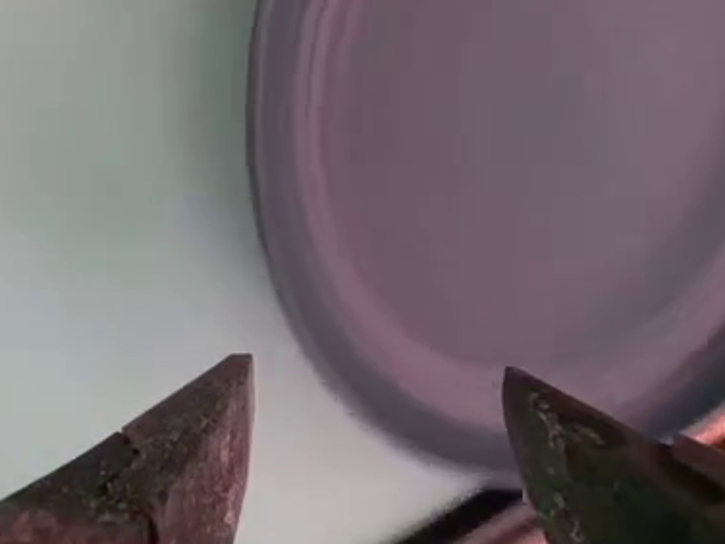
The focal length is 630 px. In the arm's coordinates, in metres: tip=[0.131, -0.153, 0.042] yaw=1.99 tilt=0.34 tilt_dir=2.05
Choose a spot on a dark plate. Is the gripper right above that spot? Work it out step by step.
Dark plate: at (583, 108)
Going straight down, the gripper lands at: (284, 280)
Offset right in the picture ~ 0.089 m
Offset up in the picture ~ 0.038 m
Picture right, in the arm's axes = (cos(yaw), sin(yaw)) = (cos(1.99), sin(1.99)) = (-0.407, 0.913)
Picture up, in the arm's axes = (-sin(yaw), cos(yaw)) = (-0.913, -0.407)
Move = offset right * picture right + offset up * picture up = 0.089 * (-0.407, 0.913) + 0.038 * (-0.913, -0.407) = (-0.071, 0.066) m
New position = tip + move = (0.131, -0.153) + (-0.071, 0.066) = (0.060, -0.087) m
Distance to move = sqrt((-0.071)**2 + 0.066**2) = 0.097 m
Lined up (within 0.02 m)? 0.097 >= 0.02, so no
